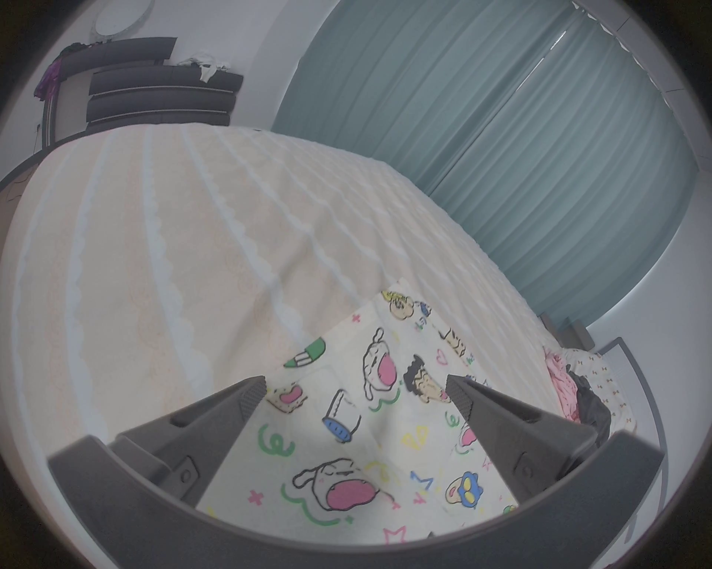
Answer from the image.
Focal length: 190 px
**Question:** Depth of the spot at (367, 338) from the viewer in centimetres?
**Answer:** 16.4

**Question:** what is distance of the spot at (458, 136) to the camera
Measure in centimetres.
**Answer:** 93.6

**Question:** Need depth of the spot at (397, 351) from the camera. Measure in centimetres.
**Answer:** 17.9

